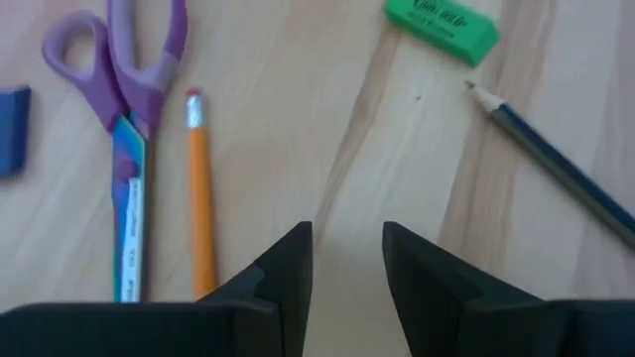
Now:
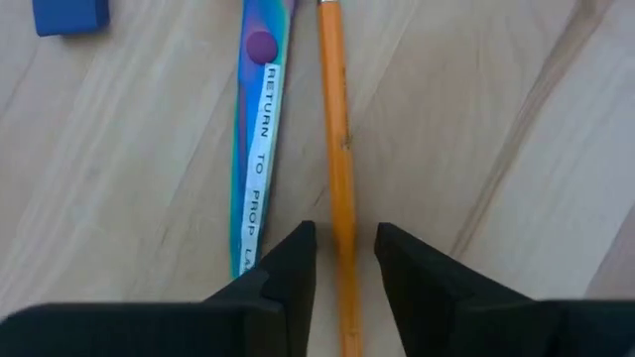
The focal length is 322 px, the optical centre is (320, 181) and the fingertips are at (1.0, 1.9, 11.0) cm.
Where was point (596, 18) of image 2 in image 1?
[371, 116]
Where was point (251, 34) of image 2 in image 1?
[120, 163]
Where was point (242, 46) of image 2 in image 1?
[113, 172]
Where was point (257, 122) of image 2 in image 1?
[127, 225]
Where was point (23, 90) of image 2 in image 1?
out of view
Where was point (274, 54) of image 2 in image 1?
[136, 173]
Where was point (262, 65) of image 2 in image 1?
[127, 183]
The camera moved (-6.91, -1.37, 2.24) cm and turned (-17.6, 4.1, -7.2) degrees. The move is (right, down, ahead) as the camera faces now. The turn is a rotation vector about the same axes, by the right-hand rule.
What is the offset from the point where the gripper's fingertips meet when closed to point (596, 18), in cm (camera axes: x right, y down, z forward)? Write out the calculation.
Same point in image 1: (371, 116)
Lens distortion: small
Without the rotation = (371, 116) rotated by (17.6, -4.1, 7.2) degrees = (367, 11)
Disparity in x = 367 - 596 = -229 px
Pixels from centre = 367 - 320 = 47 px
Depth = (focal length * move right - pixels from centre * move ahead) / disparity = (322 * (-6.91) - 47 * 2.24) / (-229) = (-2225.02 - 105.28) / (-229) = -2330.3 / (-229) = 10.2 cm
Right of the camera ~ 8.9 cm
Down from the camera ~ -5.2 cm
From the fingertips = (right, down, depth) - fingertips = (8.9, -5.2, 10.2) - (1.0, 1.9, 11.0) = (7.9, -7.1, -0.8) cm
If I closed now, would that point be between the fingertips? no
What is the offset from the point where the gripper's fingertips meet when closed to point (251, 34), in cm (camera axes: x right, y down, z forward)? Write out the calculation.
Same point in image 1: (120, 163)
Lens distortion: small
Without the rotation = (120, 163) rotated by (17.6, -4.1, 7.2) degrees = (79, 24)
Disparity in x = 79 - 251 = -172 px
Pixels from centre = 79 - 320 = -241 px
Depth = (focal length * move right - pixels from centre * move ahead) / disparity = (322 * (-6.91) - (-241) * 2.24) / (-172) = (-2225.02 - (-539.84)) / (-172) = -1685.18 / (-172) = 9.8 cm
Right of the camera = (x - centre x) * depth / focal length = (251 - 320) * 9.8 / 322 = -2.1 cm
Down from the camera = (y - centre y) * depth / focal length = (34 - 181) * 9.8 / 322 = -4.5 cm
From the fingertips = (right, down, depth) - fingertips = (-2.1, -4.5, 9.8) - (1.0, 1.9, 11.0) = (-3.1, -6.4, -1.2) cm
If I closed now, would that point be between the fingertips? no
